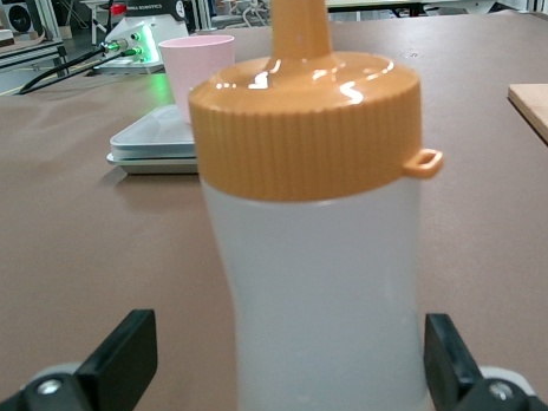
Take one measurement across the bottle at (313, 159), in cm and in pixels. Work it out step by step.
True size ≈ 5.2 cm
Endpoints: (201, 176), (421, 143)
Size in pixels = √((421 − 201)² + (176 − 143)²) = 222 px
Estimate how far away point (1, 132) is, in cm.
62.8
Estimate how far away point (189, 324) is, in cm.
25.8
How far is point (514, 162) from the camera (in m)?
0.43
